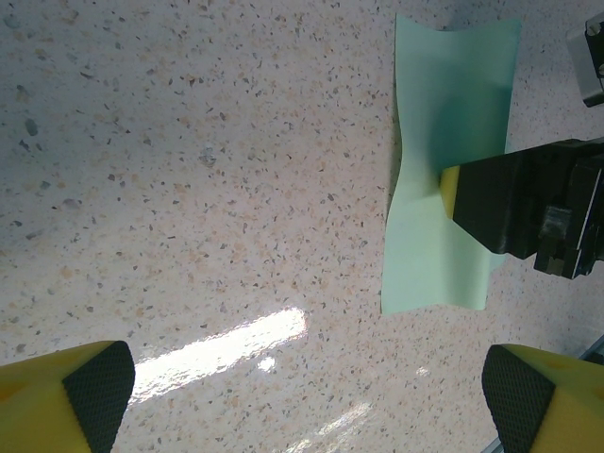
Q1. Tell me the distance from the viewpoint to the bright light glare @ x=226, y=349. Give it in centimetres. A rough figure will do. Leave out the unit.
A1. 18

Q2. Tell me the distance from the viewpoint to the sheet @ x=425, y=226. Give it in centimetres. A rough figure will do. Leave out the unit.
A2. 26

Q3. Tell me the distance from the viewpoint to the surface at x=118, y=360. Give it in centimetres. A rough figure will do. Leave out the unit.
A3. 9

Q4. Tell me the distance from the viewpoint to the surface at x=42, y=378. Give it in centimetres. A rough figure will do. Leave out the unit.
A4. 7

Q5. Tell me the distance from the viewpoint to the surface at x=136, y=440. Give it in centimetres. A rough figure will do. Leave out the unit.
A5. 16

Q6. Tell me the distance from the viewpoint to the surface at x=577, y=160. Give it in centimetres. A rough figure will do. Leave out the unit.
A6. 17

